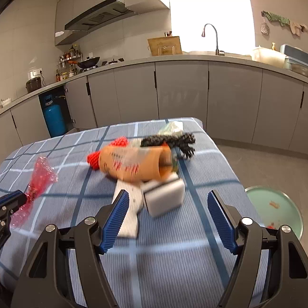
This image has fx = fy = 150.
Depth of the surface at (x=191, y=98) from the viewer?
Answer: I'd say 1084mm.
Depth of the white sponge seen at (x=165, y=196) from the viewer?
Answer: I'd say 188mm.
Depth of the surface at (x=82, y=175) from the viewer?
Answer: I'd say 305mm.
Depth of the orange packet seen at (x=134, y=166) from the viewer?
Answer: I'd say 222mm.
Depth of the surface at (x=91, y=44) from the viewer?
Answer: I'd say 1623mm.
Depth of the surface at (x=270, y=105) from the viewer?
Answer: I'd say 820mm.
